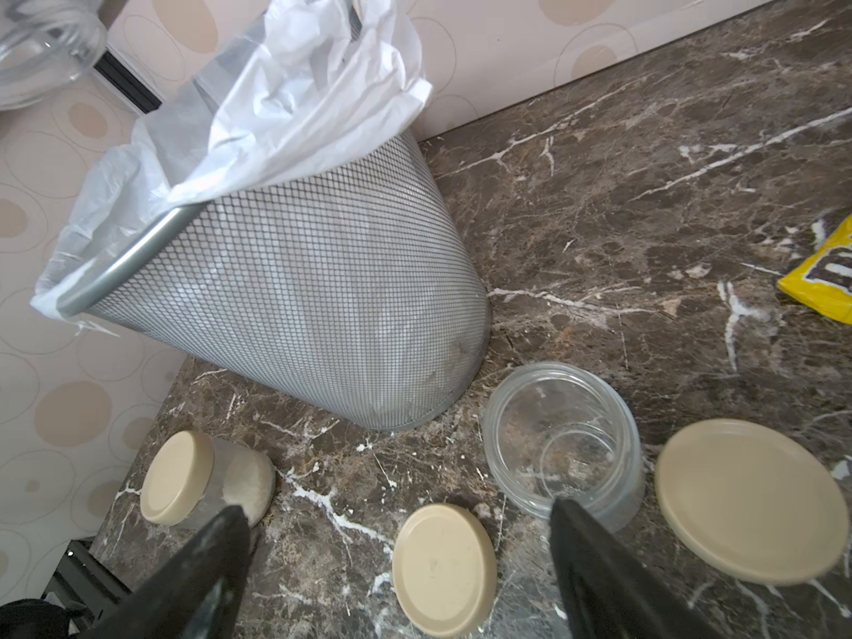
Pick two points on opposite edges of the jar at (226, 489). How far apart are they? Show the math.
Physical size ≈ 12.9 cm
Edges: (148, 470), (270, 500)
Size in the image = √((270 − 148)² + (500 − 470)²) = 126 px
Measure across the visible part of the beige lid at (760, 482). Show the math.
Physical size ≈ 8.1 cm
Edges: (720, 569), (783, 435)
Size in the image = √((783 − 720)² + (569 − 435)²) = 148 px
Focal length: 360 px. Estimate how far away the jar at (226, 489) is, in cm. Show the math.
Distance = focal length × physical size / size in the image = 360 × 12.9 / 126 = 36.9 cm
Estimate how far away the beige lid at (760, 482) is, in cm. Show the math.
Distance = focal length × physical size / size in the image = 360 × 8.1 / 148 = 19.7 cm
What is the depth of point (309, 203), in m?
0.184
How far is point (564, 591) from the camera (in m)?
0.088
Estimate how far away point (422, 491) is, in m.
0.329
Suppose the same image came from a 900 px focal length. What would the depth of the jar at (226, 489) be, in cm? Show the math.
Distance = focal length × physical size / size in the image = 900 × 12.9 / 126 = 92.1 cm
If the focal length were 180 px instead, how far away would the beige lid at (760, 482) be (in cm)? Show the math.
Distance = focal length × physical size / size in the image = 180 × 8.1 / 148 = 9.9 cm
